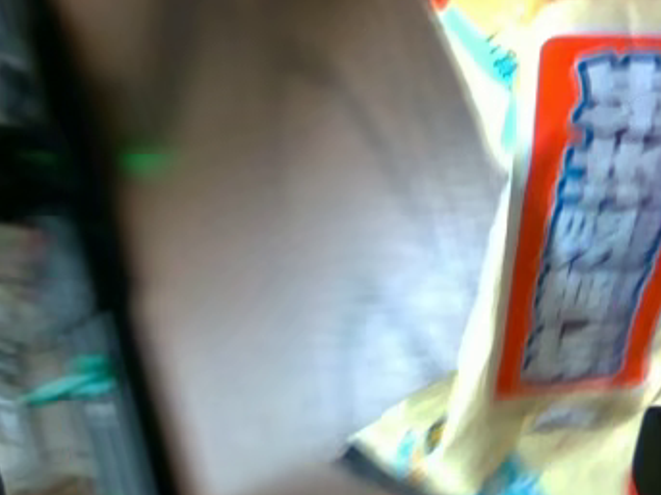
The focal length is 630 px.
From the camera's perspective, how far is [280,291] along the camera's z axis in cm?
29.8

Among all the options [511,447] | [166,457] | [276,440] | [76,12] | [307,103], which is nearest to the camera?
[511,447]

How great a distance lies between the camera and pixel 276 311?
0.300m

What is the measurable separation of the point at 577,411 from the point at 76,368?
1.056ft

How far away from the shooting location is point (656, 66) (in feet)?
0.418

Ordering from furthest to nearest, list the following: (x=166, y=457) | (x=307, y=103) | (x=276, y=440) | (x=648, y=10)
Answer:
(x=166, y=457)
(x=276, y=440)
(x=307, y=103)
(x=648, y=10)

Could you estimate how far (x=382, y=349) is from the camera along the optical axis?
260 millimetres

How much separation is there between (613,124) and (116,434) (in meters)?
0.329

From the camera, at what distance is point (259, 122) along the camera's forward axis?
0.298m

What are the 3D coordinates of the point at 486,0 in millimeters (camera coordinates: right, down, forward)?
(35, -56, 143)

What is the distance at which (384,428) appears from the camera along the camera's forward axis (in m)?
0.262

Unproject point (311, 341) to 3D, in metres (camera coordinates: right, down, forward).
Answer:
(-0.009, 0.043, 0.287)

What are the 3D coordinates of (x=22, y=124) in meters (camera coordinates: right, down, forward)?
(-0.199, -0.080, 0.393)

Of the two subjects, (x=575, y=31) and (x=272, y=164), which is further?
(x=272, y=164)

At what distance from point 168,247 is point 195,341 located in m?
0.056

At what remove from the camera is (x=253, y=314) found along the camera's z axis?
0.311 metres

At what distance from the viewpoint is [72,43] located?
0.411 metres

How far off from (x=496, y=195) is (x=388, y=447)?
0.372 feet

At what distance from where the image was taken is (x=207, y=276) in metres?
0.332

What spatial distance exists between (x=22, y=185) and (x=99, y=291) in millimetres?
79

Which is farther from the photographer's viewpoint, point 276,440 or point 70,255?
point 70,255

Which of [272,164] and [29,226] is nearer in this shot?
[272,164]

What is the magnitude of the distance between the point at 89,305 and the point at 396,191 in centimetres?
22.3
